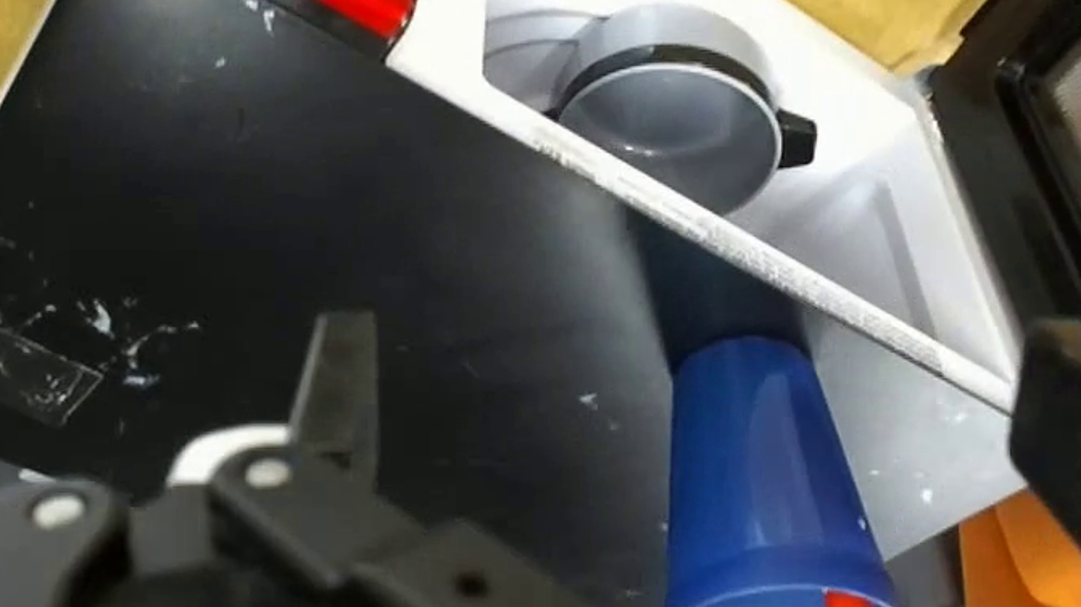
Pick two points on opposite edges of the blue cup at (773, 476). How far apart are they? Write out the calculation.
Physical size ≈ 6.7 cm
Edge pixels: (670, 476), (851, 476)
Size in pixels = 851 - 670 = 181 px
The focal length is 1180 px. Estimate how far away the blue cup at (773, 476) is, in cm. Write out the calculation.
Distance = focal length * physical size / size in pixels = 1180 * 6.7 / 181 = 43.7 cm
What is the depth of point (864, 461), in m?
0.572
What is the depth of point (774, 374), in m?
0.476
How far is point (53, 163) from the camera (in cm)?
44.7
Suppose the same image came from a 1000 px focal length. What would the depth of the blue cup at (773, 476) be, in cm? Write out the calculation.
Distance = focal length * physical size / size in pixels = 1000 * 6.7 / 181 = 37.0 cm
